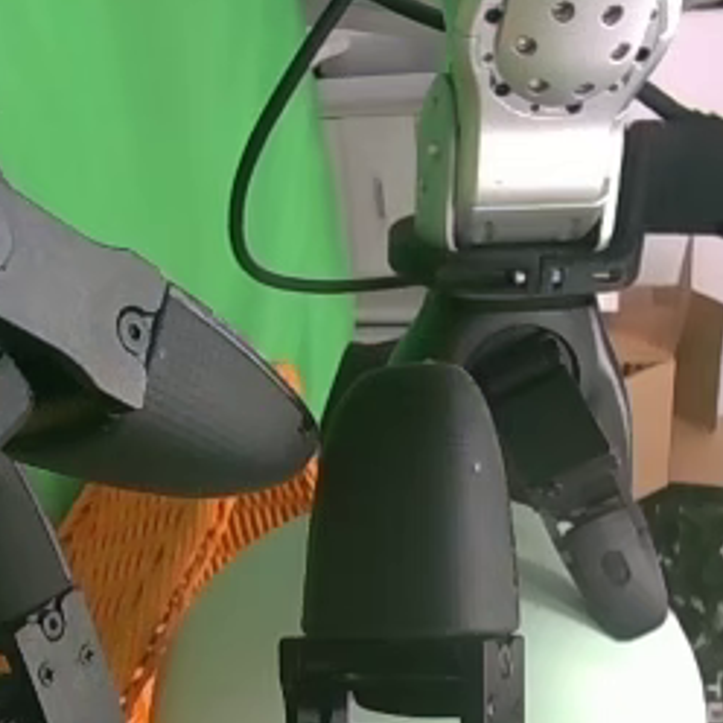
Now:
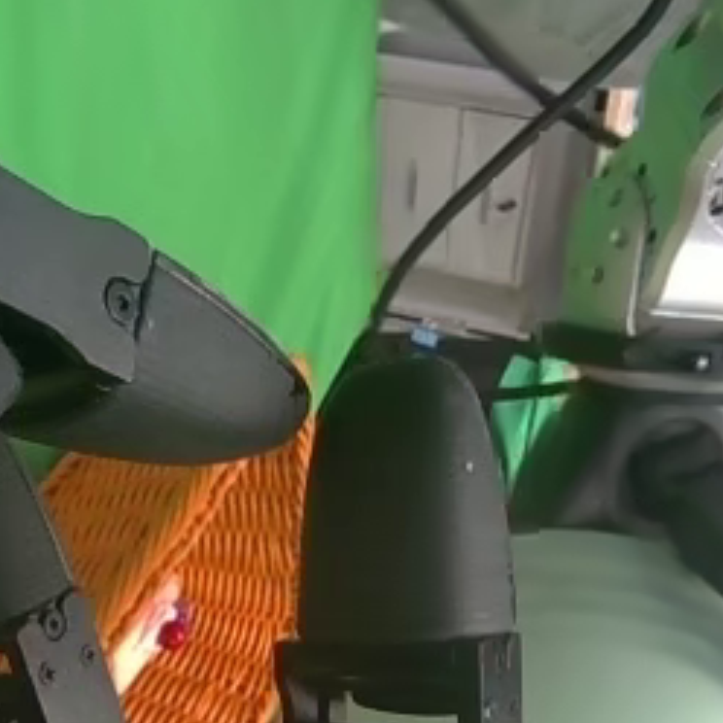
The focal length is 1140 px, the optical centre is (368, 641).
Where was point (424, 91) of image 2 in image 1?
[375, 105]
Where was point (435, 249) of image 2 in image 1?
hidden
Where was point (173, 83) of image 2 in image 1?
[114, 126]
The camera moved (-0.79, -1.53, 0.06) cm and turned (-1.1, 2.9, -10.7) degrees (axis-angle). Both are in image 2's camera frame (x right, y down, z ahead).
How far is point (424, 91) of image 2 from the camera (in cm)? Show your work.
In image 1: (375, 105)
Lens distortion: small
Corrected for the turn = (375, 105) rotated by (1.1, -2.9, 10.7) degrees = (420, 84)
Shift in y = 84 - 91 = -7 px, too small to triangulate
Depth by eye ≈ 226.0 cm
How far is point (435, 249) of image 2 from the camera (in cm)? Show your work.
In image 1: hidden, so can't triangulate
Depth by eye ≈ 245.1 cm
